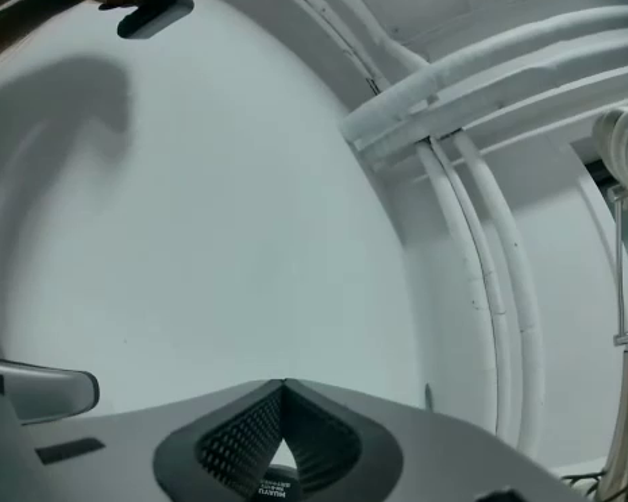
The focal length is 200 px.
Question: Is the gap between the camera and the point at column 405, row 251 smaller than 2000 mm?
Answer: yes

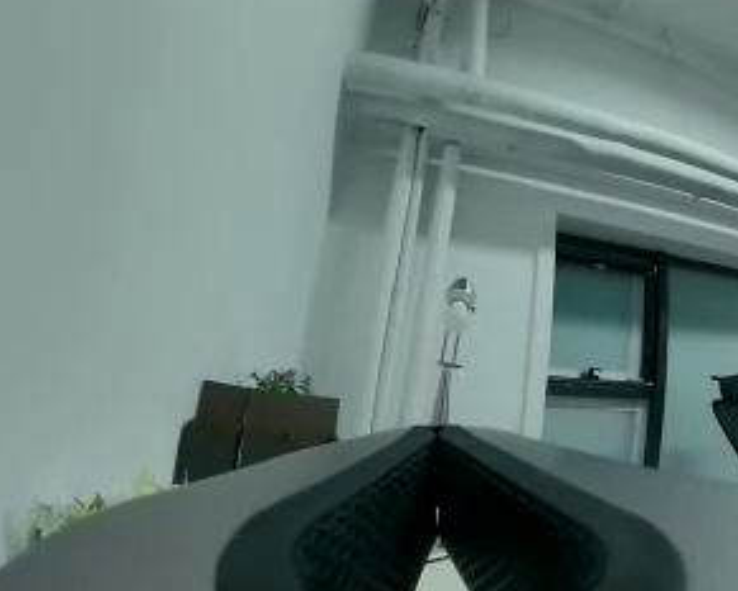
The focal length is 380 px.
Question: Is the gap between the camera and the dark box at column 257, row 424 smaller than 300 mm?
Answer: no

